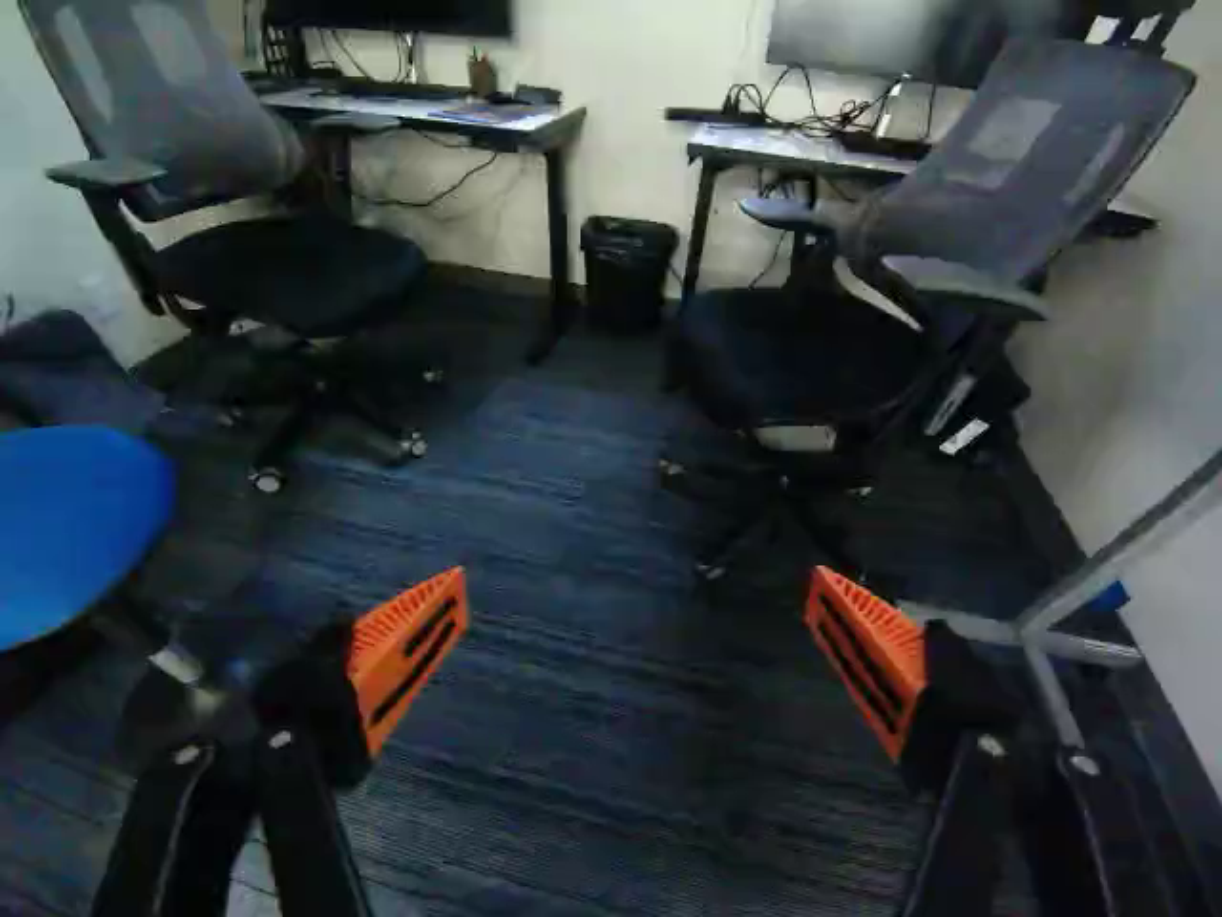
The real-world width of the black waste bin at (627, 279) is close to 0.33m.
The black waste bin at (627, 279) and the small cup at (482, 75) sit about 0.84m from each other.
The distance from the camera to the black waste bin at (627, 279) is 1.81m.
